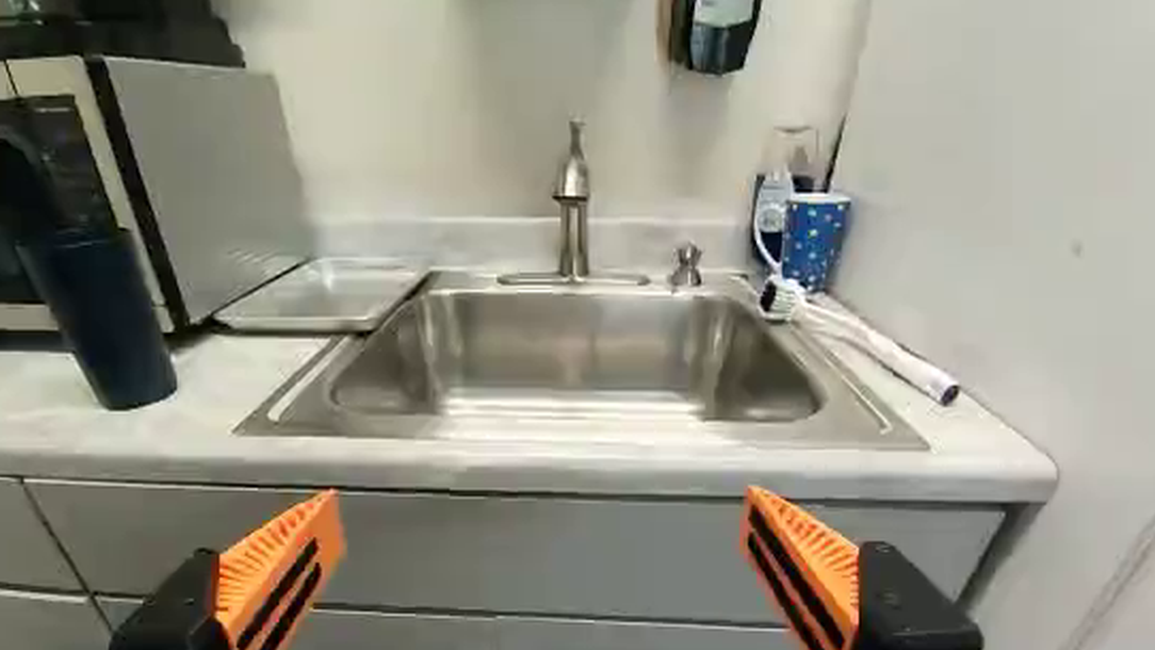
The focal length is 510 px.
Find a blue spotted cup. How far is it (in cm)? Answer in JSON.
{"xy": [819, 216], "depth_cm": 73.2}
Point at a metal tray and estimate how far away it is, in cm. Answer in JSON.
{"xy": [335, 293], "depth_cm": 83.9}
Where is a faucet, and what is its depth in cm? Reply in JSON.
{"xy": [572, 190], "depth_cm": 79.3}
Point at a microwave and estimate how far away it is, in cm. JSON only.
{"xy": [33, 148], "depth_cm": 50.8}
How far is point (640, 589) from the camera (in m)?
0.494
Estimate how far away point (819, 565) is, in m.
0.134
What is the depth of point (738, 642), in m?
0.522
